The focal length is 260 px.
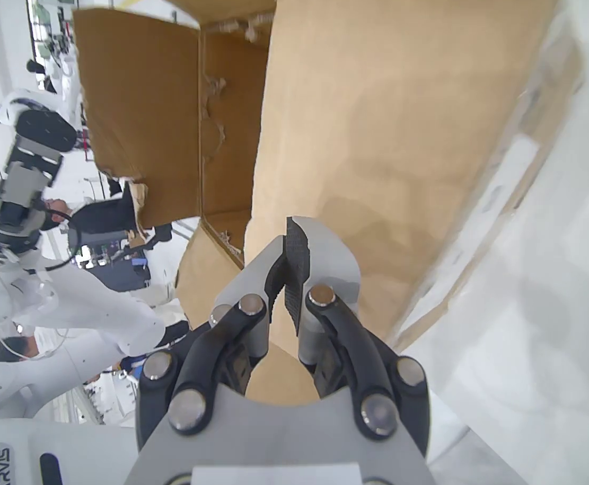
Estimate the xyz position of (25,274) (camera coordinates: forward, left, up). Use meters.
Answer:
(0.301, 0.347, -0.042)

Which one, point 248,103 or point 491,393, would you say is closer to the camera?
point 491,393

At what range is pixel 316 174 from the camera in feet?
0.492

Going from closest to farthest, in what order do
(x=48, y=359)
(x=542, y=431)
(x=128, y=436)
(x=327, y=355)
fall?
1. (x=327, y=355)
2. (x=542, y=431)
3. (x=128, y=436)
4. (x=48, y=359)

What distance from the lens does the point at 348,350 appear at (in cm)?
6.7

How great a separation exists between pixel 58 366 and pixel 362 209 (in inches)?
24.98

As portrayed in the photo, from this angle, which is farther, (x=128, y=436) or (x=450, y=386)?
(x=128, y=436)

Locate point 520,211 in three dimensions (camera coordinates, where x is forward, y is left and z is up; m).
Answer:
(0.208, -0.191, 0.026)

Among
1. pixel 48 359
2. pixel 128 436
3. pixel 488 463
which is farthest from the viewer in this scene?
pixel 48 359

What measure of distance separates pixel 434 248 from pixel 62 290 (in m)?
0.495

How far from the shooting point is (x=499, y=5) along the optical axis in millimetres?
76

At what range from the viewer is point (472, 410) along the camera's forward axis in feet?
0.899

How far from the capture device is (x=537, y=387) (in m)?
0.220

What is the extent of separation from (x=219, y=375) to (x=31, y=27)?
6841mm

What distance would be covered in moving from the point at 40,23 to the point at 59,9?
0.431 m

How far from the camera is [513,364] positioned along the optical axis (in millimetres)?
234

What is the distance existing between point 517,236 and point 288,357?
22.7 centimetres

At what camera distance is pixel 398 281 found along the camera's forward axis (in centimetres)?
12.9

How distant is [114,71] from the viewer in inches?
8.82

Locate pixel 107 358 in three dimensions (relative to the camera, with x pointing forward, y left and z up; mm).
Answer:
(506, 391, -243)

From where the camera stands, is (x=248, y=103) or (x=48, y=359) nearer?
(x=248, y=103)

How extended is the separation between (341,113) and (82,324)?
21.13 inches

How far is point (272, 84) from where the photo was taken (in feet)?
0.540
